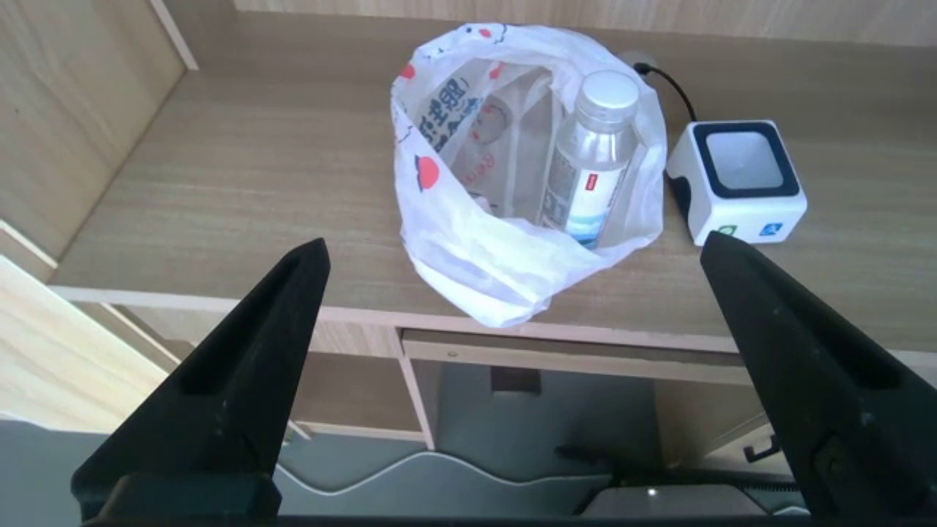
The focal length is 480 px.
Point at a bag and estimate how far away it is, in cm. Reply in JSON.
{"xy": [486, 85], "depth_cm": 54.0}
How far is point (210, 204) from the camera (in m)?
0.500
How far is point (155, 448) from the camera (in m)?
0.072
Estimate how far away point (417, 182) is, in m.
0.399
